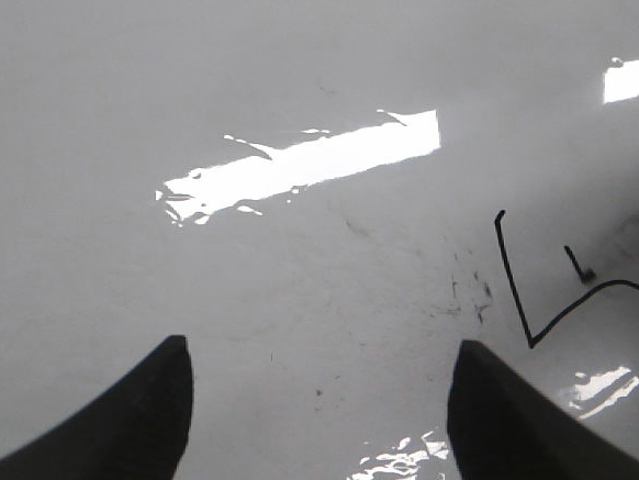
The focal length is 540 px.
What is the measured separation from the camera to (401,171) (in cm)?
25.0

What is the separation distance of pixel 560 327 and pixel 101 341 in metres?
0.187

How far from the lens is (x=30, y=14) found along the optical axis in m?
0.254

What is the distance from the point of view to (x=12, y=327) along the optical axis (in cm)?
20.1

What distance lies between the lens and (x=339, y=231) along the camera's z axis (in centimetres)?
23.4

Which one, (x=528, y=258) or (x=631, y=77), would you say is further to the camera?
(x=631, y=77)

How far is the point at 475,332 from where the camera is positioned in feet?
0.748

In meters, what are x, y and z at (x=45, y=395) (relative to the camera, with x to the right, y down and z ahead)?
(-0.096, 0.055, 0.195)

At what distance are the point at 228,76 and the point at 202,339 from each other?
0.411 ft

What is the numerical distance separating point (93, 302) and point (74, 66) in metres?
0.113

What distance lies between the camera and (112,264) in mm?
215

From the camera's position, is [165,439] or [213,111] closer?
[165,439]

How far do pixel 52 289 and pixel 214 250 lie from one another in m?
0.061

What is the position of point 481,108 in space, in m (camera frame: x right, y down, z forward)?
(0.082, -0.067, 0.271)

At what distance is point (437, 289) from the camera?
231 mm

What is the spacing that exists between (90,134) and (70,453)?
18.9 centimetres

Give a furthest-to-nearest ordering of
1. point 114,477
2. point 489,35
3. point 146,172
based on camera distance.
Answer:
1. point 489,35
2. point 146,172
3. point 114,477

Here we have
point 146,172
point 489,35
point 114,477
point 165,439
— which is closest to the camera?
point 114,477

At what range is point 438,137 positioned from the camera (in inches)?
10.25

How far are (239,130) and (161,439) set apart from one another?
0.172 meters

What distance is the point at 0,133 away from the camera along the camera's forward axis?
0.751 ft

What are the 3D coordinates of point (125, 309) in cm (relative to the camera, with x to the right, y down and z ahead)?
(-7.4, 2.6, 20.9)

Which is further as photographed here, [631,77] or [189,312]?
[631,77]
